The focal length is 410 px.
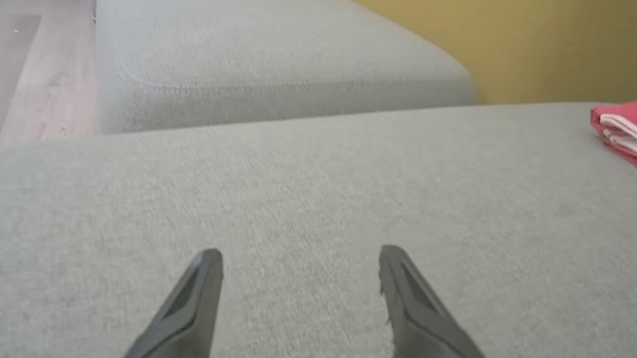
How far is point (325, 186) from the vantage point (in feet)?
0.799

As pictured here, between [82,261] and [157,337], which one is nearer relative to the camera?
[157,337]

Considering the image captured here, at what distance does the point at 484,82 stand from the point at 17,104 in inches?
47.20

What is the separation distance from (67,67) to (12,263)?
147.1cm

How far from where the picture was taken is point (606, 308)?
0.184 m

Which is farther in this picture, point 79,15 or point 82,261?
point 79,15

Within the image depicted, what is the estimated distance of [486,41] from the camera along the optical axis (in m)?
0.719

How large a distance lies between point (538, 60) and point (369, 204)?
0.558 m

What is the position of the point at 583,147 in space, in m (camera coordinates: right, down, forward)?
(0.222, -0.026, 0.350)

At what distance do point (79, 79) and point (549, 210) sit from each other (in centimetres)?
142.4

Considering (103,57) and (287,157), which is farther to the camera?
(103,57)

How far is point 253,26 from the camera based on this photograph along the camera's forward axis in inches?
24.33

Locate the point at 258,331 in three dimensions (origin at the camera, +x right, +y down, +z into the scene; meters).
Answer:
(-0.023, 0.058, 0.148)

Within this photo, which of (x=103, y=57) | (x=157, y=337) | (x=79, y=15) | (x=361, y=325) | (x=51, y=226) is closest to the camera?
(x=157, y=337)

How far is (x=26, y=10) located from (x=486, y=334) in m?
2.439

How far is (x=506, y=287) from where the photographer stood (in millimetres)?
187

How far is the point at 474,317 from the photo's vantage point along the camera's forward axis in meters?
0.168

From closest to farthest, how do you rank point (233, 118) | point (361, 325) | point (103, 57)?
point (361, 325)
point (233, 118)
point (103, 57)

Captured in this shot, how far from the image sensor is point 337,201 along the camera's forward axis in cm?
22.9

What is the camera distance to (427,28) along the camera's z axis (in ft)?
2.767

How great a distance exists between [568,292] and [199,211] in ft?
0.606

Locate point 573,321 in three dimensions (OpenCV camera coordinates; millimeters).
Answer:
(112, 63, 174)

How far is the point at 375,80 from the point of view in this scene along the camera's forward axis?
1.937 feet
